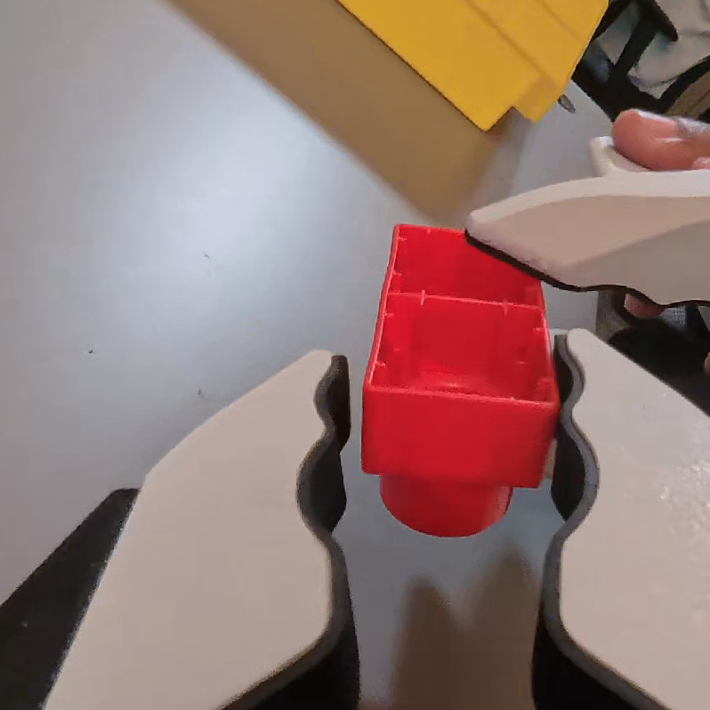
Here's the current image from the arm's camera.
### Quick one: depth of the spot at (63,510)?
16cm

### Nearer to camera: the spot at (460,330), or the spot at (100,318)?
the spot at (460,330)

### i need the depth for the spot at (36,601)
8cm

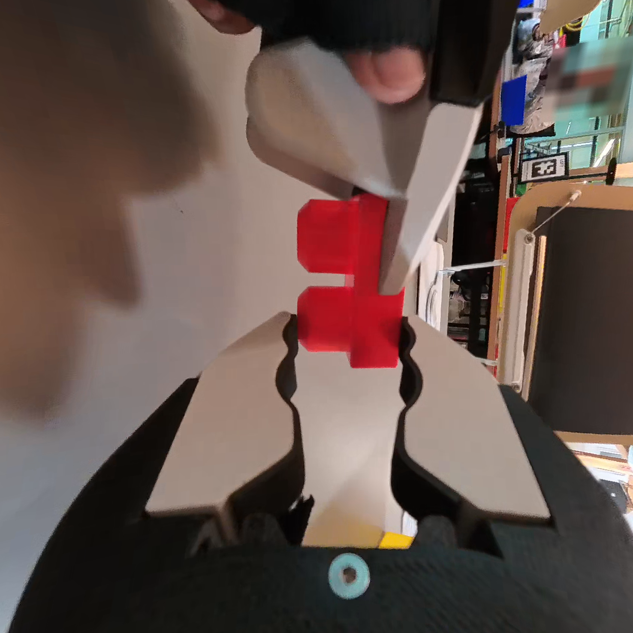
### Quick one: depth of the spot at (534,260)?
42cm

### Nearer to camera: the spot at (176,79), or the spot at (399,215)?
the spot at (399,215)

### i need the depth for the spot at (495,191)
174cm

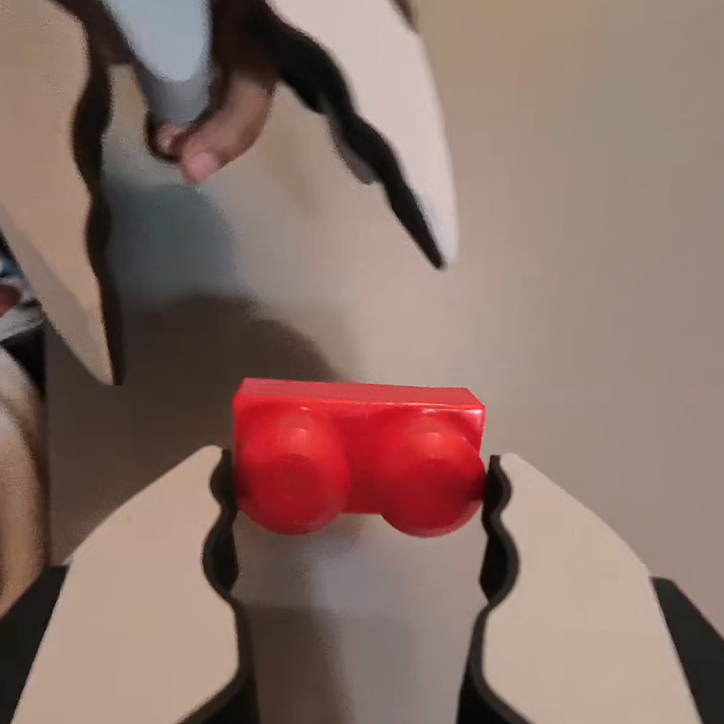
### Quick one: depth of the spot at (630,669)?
7cm

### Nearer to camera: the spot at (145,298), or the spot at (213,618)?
the spot at (213,618)

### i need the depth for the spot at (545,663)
7cm

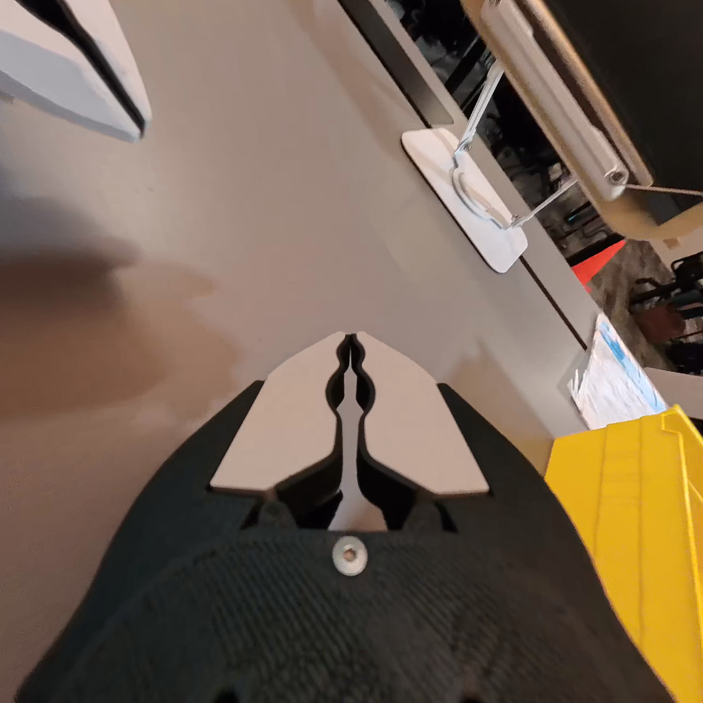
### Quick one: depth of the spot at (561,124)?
27cm

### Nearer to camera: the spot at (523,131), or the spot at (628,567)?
the spot at (628,567)

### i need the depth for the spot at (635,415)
46cm

